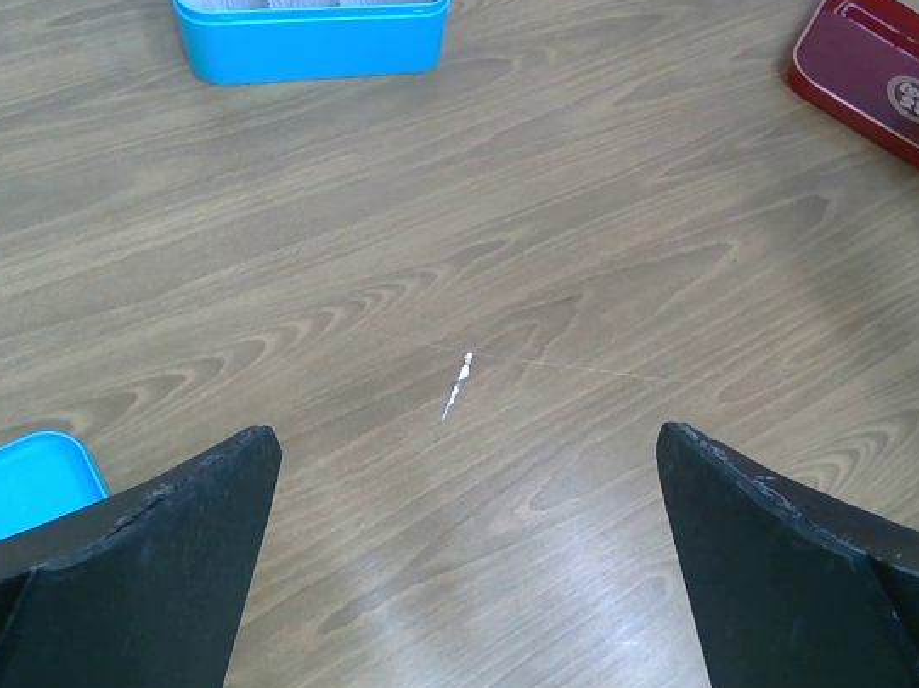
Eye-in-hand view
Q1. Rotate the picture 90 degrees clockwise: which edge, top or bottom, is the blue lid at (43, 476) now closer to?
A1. Top

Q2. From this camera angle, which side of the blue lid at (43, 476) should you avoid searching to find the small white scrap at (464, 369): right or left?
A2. Left

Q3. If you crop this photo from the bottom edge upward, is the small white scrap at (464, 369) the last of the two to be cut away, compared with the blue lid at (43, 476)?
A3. Yes

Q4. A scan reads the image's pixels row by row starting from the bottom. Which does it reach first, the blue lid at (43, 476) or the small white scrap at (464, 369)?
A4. The blue lid

